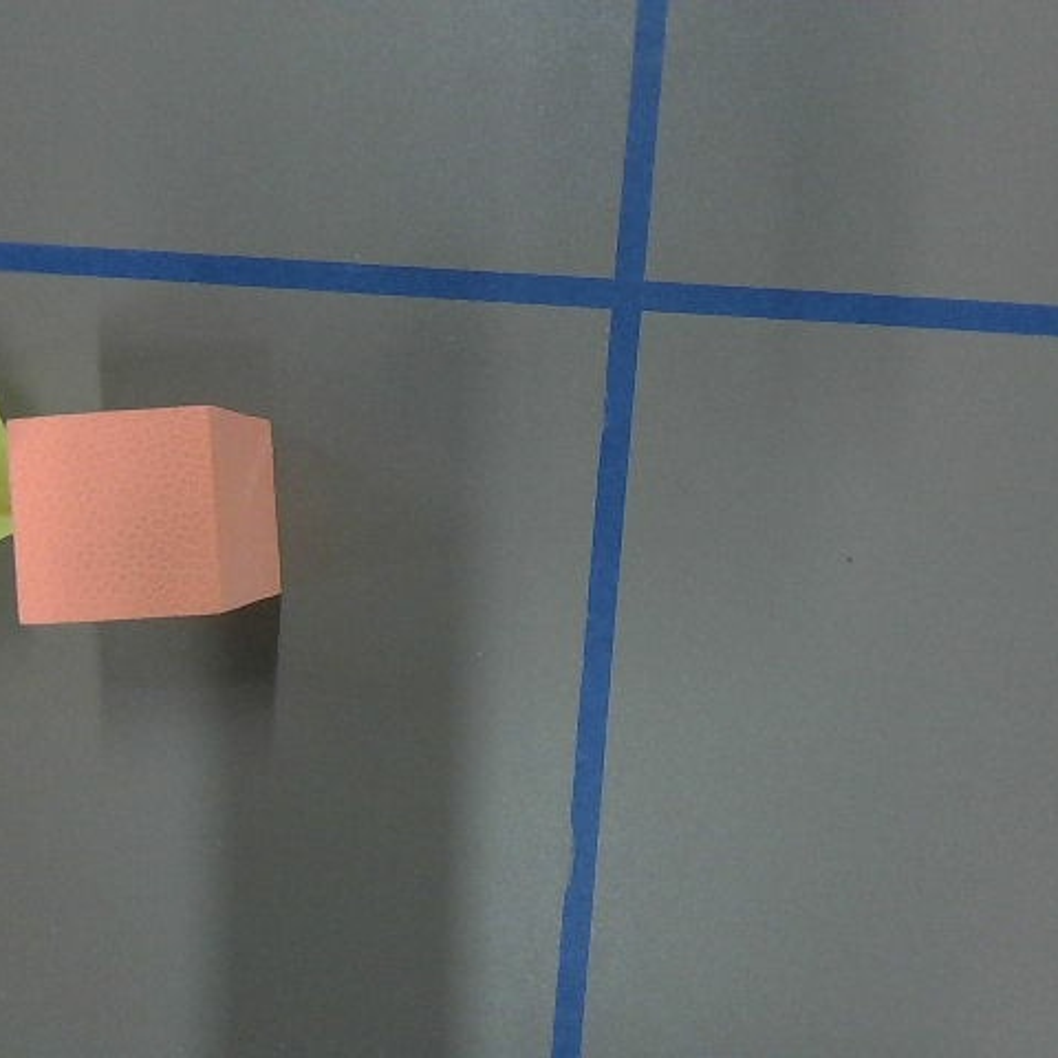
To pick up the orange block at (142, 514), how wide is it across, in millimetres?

81 mm wide.

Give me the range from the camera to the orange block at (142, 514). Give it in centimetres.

It's about 29.3 cm away.

